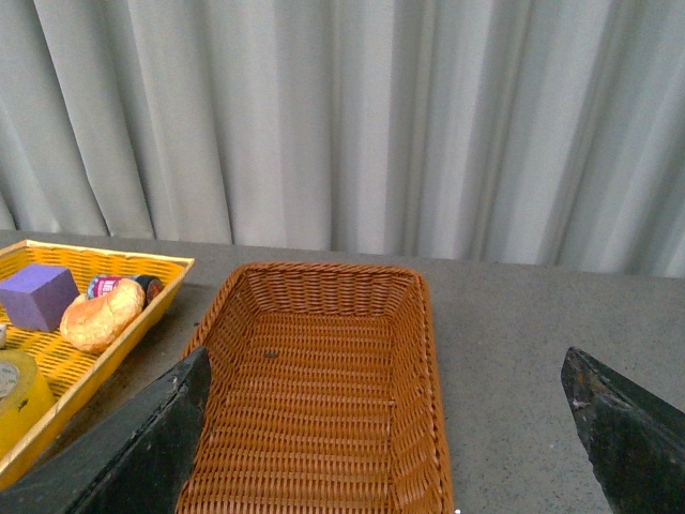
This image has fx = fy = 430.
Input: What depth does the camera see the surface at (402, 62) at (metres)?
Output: 0.578 metres
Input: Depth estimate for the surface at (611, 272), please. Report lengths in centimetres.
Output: 68.3 centimetres
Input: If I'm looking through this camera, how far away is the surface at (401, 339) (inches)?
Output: 19.2 inches
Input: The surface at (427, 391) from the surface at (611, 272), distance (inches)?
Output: 19.2 inches
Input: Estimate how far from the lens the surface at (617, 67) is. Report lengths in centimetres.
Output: 57.2 centimetres
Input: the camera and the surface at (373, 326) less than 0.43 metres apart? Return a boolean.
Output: False
